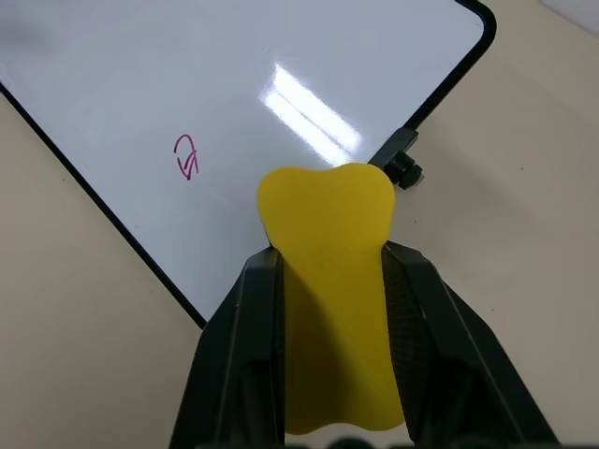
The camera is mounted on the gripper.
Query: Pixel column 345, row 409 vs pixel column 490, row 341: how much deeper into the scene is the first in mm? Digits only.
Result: 23
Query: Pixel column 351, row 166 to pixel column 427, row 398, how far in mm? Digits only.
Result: 60
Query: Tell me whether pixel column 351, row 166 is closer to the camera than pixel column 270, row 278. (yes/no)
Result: No.
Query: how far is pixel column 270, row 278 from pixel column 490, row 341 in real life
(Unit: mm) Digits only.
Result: 43
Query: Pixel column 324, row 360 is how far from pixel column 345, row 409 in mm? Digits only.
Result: 12
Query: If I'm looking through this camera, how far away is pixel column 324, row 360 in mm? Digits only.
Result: 89
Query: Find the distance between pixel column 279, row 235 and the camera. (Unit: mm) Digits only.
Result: 95
